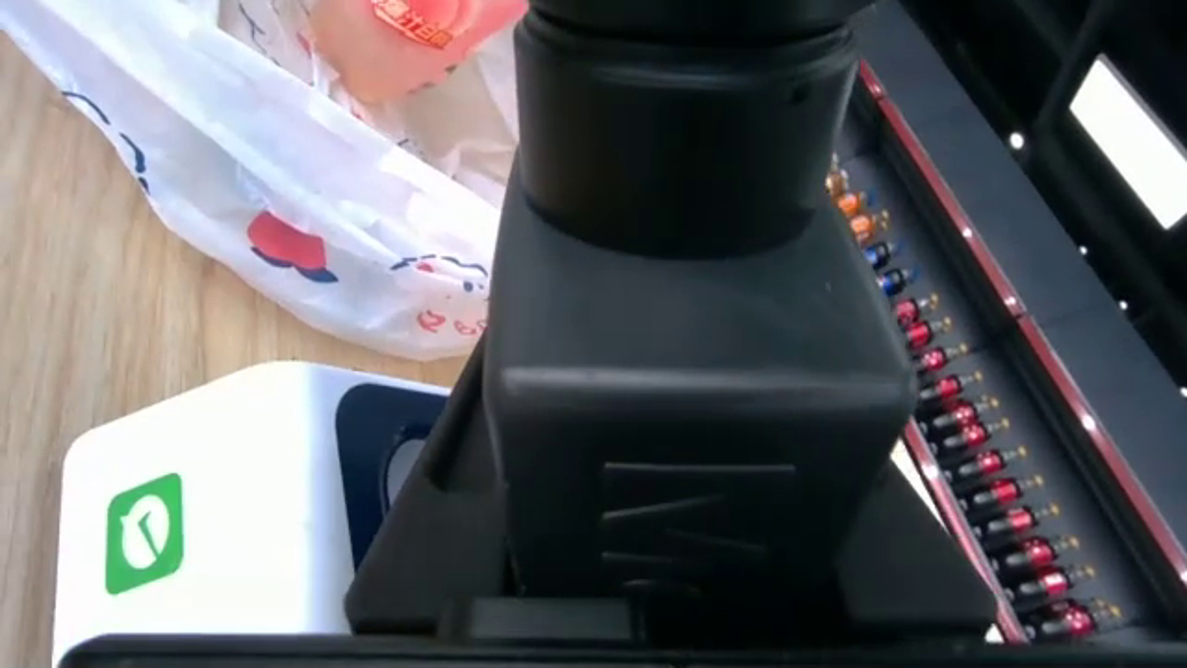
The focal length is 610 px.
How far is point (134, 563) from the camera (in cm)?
10.7
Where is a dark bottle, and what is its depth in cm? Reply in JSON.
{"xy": [1028, 555], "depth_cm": 221.9}
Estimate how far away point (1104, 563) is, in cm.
213.8
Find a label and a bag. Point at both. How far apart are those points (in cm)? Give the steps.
Label: pixel (145, 518), depth ~ 11.0 cm
Bag: pixel (347, 231), depth ~ 19.0 cm
Gap across the image ~ 6.7 cm
Depth gap = 19.0 - 11.0 = 8.0 cm
Total distance = sqrt(gap across the image**2 + depth gap**2) = sqrt(6.7**2 + 8.0**2) = 10.4 cm
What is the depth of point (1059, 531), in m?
2.204
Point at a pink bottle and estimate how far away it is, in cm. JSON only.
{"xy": [394, 43], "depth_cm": 28.3}
